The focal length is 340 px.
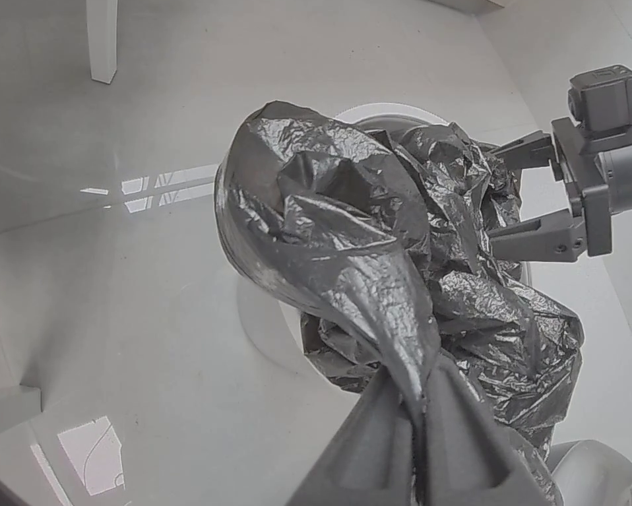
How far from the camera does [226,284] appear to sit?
40.6cm

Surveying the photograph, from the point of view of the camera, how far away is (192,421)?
1.151ft

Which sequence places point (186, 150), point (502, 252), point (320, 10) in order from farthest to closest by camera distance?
point (320, 10)
point (186, 150)
point (502, 252)

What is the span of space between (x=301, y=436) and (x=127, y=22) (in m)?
0.579

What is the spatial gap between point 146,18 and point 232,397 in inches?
19.96

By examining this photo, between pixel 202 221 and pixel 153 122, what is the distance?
0.462 ft

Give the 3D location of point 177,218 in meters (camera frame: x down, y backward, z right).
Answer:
(-0.035, -0.397, -0.161)

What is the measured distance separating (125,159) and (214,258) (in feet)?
0.510

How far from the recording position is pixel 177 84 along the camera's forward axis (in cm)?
42.7

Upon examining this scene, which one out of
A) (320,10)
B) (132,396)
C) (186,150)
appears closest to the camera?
(132,396)

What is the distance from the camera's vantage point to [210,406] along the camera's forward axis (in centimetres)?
36.3

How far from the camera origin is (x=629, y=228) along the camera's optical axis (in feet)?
2.391

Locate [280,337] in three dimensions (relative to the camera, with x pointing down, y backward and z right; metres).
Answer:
(0.098, -0.411, -0.042)

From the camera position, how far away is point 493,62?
2.829ft

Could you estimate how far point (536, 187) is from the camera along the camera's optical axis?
2.549ft

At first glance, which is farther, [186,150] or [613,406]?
[613,406]

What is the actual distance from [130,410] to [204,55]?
45.0cm

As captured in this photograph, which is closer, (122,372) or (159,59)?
(122,372)

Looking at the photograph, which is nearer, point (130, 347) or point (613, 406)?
point (130, 347)

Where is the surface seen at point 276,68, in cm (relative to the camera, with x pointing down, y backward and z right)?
(-28.5, -50.2, -7.5)

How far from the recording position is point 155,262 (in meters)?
0.377

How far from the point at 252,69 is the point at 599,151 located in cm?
48.3

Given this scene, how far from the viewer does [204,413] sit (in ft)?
1.173
